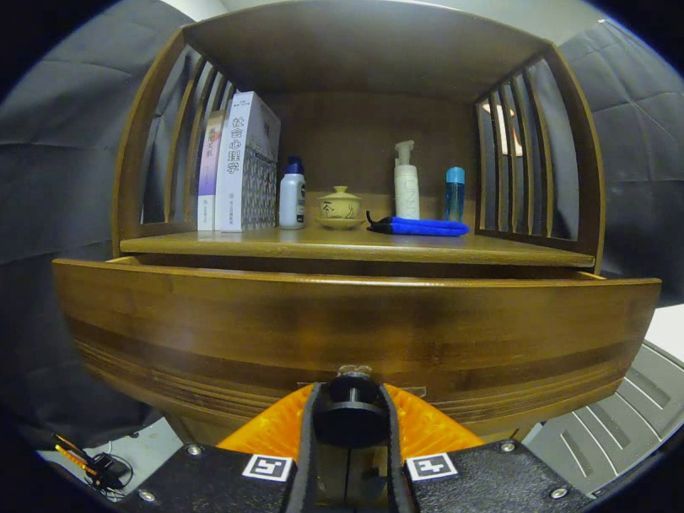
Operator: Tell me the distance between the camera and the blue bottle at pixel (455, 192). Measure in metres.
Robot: The blue bottle at pixel (455, 192) sits about 0.453 metres away.
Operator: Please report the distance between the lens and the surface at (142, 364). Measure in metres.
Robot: About 0.153 metres from the camera.
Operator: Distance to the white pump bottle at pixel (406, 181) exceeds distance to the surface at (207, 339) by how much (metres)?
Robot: Estimated 0.299 metres.
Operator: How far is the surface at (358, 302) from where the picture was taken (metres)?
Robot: Around 0.130 metres.
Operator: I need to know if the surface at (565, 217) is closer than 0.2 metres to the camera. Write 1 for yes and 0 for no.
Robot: 0
